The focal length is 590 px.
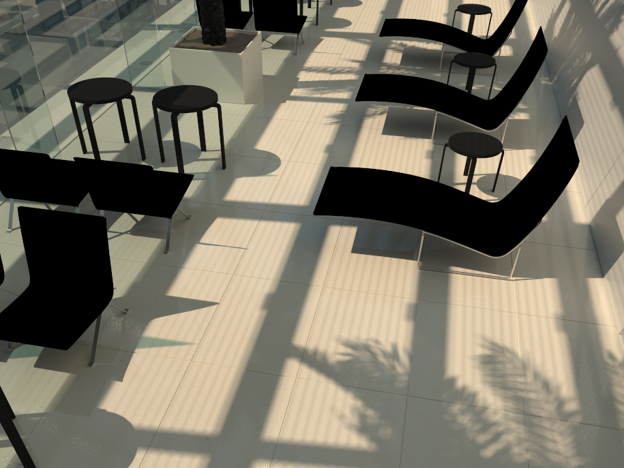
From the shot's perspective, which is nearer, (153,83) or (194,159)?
(194,159)

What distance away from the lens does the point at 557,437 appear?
388cm

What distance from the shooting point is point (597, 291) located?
5258 mm

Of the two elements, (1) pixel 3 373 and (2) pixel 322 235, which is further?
(2) pixel 322 235

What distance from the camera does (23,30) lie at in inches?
228

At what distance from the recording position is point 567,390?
424 centimetres

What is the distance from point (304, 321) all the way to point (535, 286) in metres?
2.10

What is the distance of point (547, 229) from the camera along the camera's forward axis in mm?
6095

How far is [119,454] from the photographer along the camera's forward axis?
3.67m

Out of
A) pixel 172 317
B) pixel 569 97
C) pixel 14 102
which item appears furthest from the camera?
pixel 569 97

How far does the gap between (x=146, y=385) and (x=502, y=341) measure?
2.77m

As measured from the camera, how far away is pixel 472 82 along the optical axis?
28.1 ft

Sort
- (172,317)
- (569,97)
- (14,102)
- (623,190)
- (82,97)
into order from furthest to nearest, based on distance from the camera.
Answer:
(569,97), (82,97), (14,102), (623,190), (172,317)

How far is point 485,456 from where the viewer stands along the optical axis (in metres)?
3.73

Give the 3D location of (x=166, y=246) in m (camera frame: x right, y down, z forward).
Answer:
(-1.36, 0.12, 5.62)

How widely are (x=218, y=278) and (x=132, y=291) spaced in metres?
0.75

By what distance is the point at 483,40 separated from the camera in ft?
33.9

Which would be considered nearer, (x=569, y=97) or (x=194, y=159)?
(x=194, y=159)

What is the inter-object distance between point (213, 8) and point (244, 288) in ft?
15.5

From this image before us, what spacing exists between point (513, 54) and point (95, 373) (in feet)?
29.3

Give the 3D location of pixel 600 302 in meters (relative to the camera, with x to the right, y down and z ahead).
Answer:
(2.48, 0.59, 5.13)

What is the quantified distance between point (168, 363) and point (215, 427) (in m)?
0.75

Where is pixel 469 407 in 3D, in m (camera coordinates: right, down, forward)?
(1.12, 1.22, 4.08)
